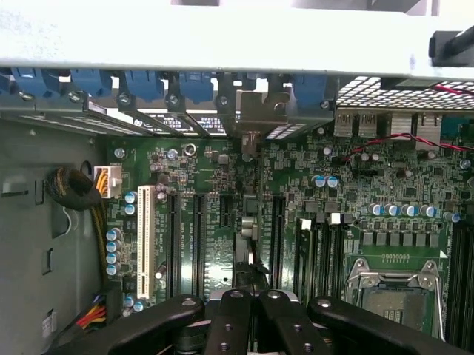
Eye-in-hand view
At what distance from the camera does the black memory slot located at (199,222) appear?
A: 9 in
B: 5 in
A
